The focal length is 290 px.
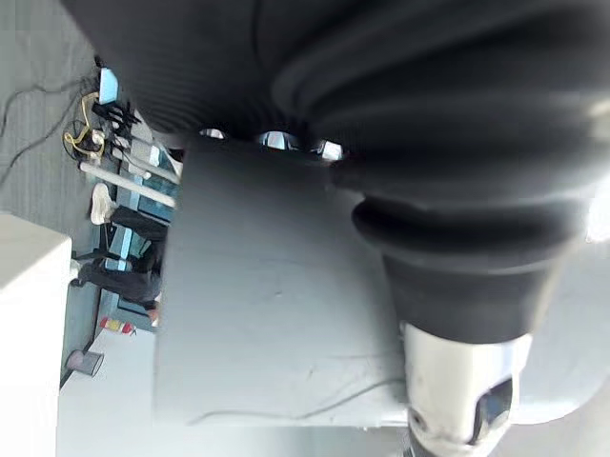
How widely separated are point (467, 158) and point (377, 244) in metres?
0.03

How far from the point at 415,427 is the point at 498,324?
0.04m

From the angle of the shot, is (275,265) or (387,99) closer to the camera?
(387,99)

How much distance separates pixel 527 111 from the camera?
0.136 feet

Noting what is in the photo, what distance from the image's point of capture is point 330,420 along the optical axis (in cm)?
7.9

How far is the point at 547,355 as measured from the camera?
0.09 meters

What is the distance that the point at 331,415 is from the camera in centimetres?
7.8

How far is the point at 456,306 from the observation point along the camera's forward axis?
61mm

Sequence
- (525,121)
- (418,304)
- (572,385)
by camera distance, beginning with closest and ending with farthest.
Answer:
1. (525,121)
2. (418,304)
3. (572,385)

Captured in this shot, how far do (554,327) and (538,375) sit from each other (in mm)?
16

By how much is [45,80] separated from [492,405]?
1.59 m

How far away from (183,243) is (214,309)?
0.02 metres

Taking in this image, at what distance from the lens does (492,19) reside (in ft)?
0.12

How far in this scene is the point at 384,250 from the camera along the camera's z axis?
0.06 meters

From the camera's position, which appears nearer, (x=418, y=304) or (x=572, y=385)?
(x=418, y=304)

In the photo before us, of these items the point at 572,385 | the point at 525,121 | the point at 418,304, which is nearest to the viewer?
the point at 525,121

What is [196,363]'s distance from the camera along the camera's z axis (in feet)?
0.24

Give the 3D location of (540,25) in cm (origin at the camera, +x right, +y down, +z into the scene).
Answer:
(3.0, -2.8, 3.7)

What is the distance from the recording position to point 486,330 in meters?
0.06

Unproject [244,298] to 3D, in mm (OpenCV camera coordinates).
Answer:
(-18, 16, 76)

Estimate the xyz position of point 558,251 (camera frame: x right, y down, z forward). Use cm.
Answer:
(4.5, 0.3, 5.3)

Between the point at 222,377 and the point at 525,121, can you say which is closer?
the point at 525,121

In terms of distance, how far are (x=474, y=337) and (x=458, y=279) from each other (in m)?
0.01
